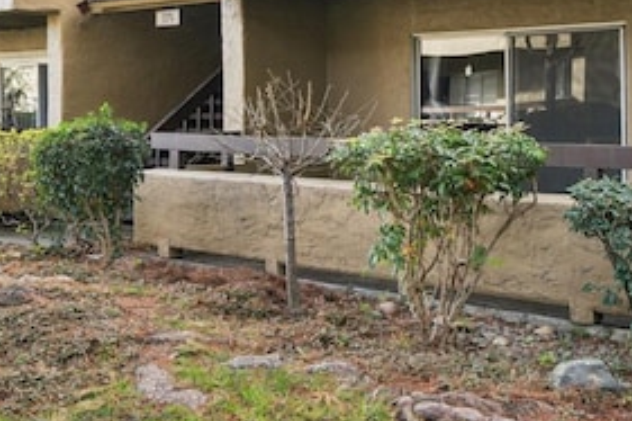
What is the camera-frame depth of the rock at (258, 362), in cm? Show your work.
Edge pixels: (226, 363), (282, 360)
Physical size parallel to the image plane ≈ 38.2 cm
Size in pixels = √((282 - 226)² + (363 - 360)²) = 56 px
Focal length ≈ 860 px
Depth = focal length · physical size / size in pixels = 860 · 38.2 / 56 = 586.6 cm
